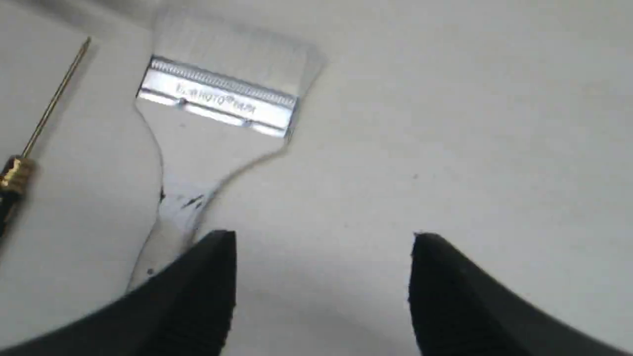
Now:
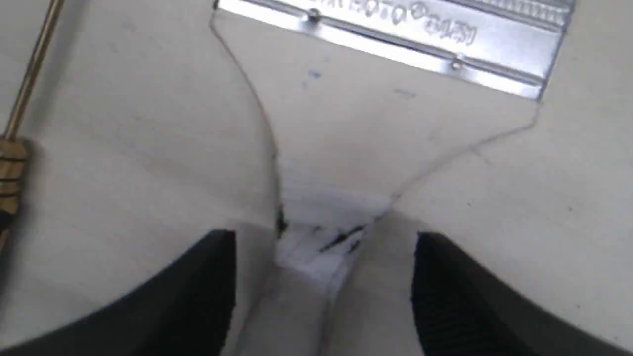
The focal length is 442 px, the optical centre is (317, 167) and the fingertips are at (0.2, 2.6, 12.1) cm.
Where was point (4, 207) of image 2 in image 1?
[15, 189]
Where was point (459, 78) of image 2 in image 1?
[248, 128]
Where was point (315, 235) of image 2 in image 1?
[179, 200]
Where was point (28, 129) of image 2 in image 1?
[34, 154]
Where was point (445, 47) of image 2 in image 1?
[242, 115]
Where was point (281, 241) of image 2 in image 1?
[161, 204]
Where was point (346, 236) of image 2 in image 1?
[194, 200]
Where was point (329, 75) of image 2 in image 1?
[189, 127]
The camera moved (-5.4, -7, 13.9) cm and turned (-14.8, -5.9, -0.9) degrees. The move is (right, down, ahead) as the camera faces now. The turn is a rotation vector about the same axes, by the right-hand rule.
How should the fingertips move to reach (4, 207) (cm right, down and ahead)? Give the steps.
Same point in image 1: (15, 189)
Lens distortion: small
Without the rotation = (15, 189) rotated by (14.8, 5.9, 0.9) degrees = (73, 71)
Disparity in y = 71 - 207 = -136 px
Pixels from centre = 71 - 167 = -96 px
Depth = (focal length * move down - pixels from centre * move ahead) / disparity = (442 * (-7) - (-96) * 13.9) / (-136) = (-3094 - (-1334.4)) / (-136) = -1759.6 / (-136) = 12.9 cm
Right of the camera = (x - centre x) * depth / focal length = (4 - 317) * 12.9 / 442 = -9.1 cm
Down from the camera = (y - centre y) * depth / focal length = (207 - 167) * 12.9 / 442 = 1.2 cm
From the fingertips = (right, down, depth) - fingertips = (-9.1, 1.2, 12.9) - (0.2, 2.6, 12.1) = (-9.3, -1.4, 0.8) cm
Between the fingers? no
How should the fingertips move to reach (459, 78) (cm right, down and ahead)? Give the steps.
Same point in image 1: (248, 128)
Lens distortion: small
Without the rotation = (248, 128) rotated by (14.8, 5.9, 0.9) degrees = (293, 8)
Disparity in x = 293 - 459 = -166 px
Pixels from centre = 293 - 317 = -24 px
Depth = (focal length * move right - pixels from centre * move ahead) / disparity = (442 * (-5.4) - (-24) * 13.9) / (-166) = (-2386.8 - (-333.6)) / (-166) = -2053.2 / (-166) = 12.4 cm
Right of the camera = (x - centre x) * depth / focal length = (459 - 317) * 12.4 / 442 = 4.0 cm
Down from the camera = (y - centre y) * depth / focal length = (78 - 167) * 12.4 / 442 = -2.5 cm
From the fingertips = (right, down, depth) - fingertips = (4.0, -2.5, 12.4) - (0.2, 2.6, 12.1) = (3.8, -5.1, 0.3) cm
Between the fingers? no
